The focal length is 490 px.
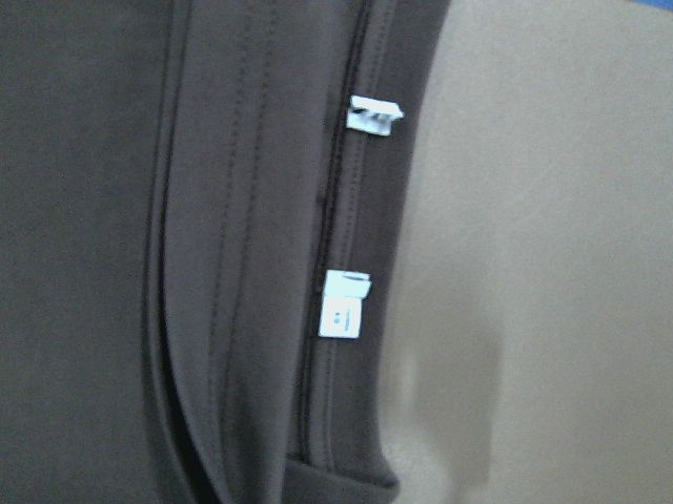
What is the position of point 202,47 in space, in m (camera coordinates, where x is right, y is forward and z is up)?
(-0.035, 0.127, 0.053)

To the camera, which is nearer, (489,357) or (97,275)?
(97,275)

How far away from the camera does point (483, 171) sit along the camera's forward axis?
0.15 metres

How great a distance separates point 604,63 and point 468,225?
0.07 m

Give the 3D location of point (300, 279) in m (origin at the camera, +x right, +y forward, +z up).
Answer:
(-0.011, 0.138, -0.008)

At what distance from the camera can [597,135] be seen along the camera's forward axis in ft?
0.51

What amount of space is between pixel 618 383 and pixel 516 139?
91 mm

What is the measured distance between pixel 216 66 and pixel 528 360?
12.9cm

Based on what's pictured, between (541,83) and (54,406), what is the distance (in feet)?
0.55

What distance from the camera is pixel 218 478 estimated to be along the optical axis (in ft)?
0.45

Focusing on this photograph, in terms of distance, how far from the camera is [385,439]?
0.15m

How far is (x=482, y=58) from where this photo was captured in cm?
14.4

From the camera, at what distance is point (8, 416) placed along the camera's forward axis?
125mm

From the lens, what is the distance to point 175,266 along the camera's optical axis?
0.13m

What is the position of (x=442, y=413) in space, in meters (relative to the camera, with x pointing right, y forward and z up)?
(0.033, 0.152, -0.051)

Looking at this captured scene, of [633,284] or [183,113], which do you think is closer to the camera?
[183,113]

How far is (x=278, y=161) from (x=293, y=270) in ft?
0.10

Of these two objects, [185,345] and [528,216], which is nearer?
[185,345]

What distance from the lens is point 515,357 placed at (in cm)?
15.6

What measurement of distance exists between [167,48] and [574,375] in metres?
0.16

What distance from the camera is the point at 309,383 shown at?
14.2 cm
